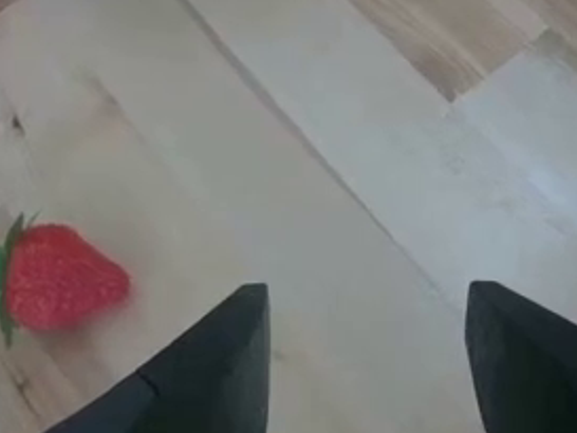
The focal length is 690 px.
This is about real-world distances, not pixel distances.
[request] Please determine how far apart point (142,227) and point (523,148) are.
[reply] About 13 cm
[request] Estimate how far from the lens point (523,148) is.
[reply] About 21 cm
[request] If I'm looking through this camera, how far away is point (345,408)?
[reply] About 20 cm
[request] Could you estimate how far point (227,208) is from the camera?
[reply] About 23 cm
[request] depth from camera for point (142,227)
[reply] About 23 cm
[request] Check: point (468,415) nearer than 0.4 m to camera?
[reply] Yes
